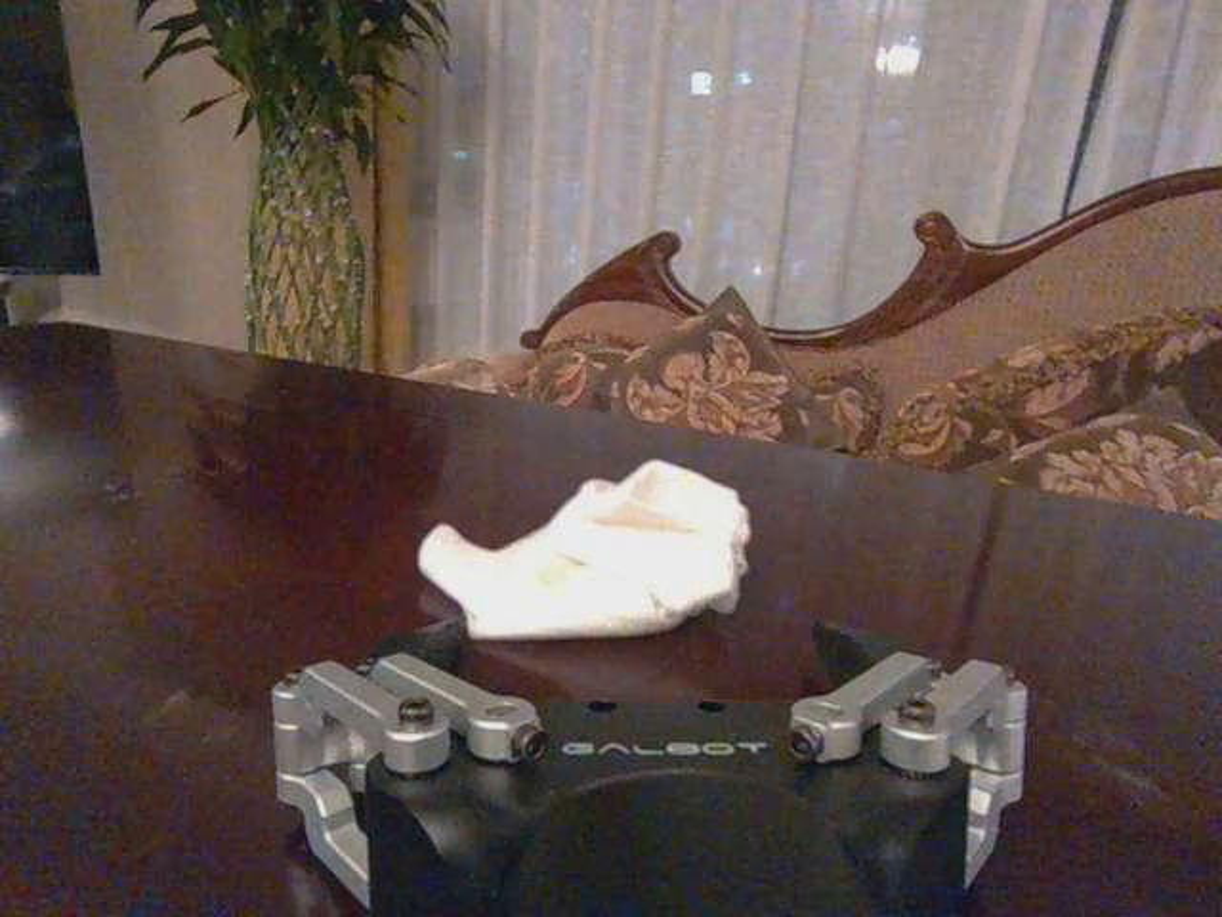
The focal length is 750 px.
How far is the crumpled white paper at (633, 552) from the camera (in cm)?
24.4
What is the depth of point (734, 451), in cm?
41.2
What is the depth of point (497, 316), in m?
2.625
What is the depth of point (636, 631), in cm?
22.0
